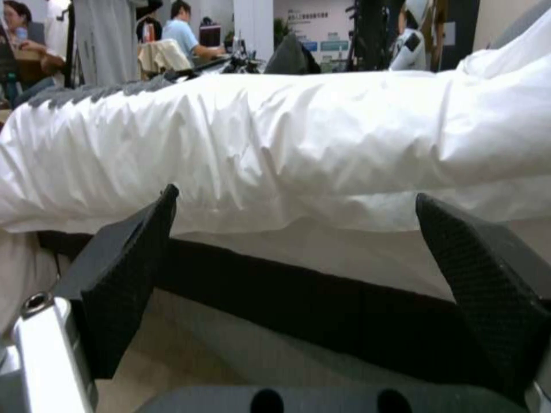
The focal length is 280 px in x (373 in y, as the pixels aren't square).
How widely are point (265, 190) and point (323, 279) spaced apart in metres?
0.179

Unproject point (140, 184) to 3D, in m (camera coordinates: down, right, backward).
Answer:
(-0.032, -0.253, -0.521)

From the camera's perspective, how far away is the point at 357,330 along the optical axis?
0.499 meters

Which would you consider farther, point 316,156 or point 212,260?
point 212,260

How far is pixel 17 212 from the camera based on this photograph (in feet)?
2.302

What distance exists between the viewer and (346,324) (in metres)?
0.504

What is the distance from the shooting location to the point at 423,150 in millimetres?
319

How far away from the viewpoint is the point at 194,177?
46.6cm

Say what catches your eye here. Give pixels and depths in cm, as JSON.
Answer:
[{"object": "white duvet", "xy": [299, 149], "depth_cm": 37.4}]

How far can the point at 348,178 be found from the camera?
13.75 inches

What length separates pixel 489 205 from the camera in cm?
31.1

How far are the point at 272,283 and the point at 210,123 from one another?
10.04 inches

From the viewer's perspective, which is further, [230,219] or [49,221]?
[49,221]

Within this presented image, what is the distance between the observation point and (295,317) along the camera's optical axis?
1.802 ft

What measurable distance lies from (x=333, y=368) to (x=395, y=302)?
16.9 cm

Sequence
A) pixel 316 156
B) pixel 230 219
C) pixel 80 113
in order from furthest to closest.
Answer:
pixel 80 113
pixel 230 219
pixel 316 156

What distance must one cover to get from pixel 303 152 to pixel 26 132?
707 mm

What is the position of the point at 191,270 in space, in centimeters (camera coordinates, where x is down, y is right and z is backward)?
(11.1, -19.4, -64.2)
